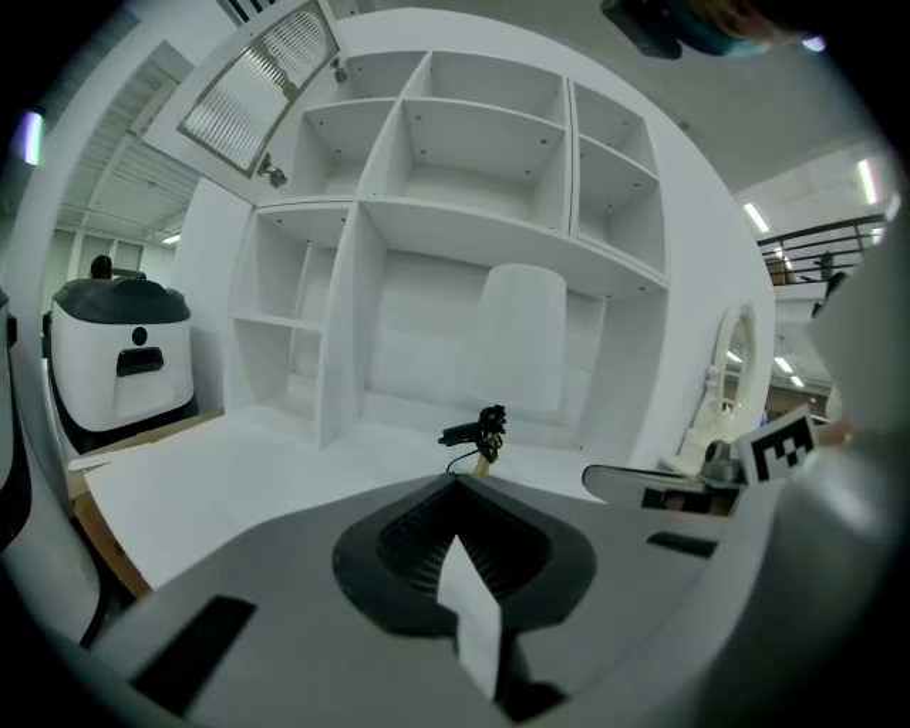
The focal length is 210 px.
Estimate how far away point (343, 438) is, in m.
0.471
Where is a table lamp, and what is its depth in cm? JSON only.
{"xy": [516, 347], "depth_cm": 24.4}
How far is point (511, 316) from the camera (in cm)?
24.7
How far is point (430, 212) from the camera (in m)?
0.365
